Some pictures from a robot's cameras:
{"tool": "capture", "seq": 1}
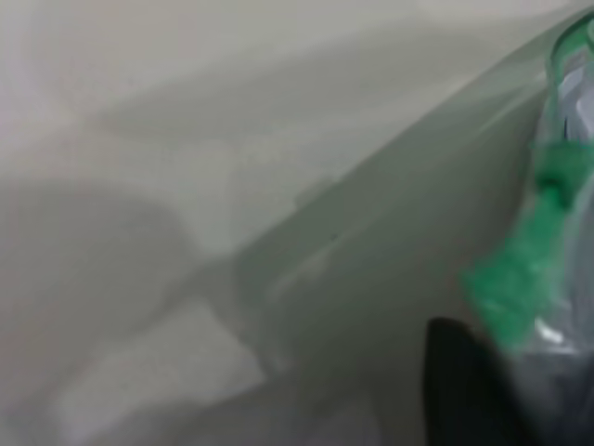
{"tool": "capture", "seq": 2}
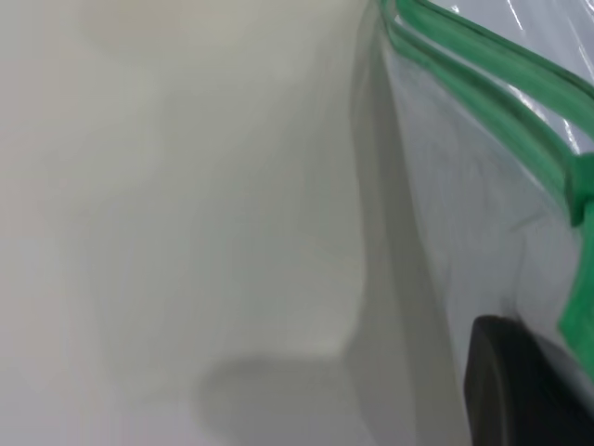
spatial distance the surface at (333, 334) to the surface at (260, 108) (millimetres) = 105
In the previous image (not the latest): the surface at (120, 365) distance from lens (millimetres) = 109
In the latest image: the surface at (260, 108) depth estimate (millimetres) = 255
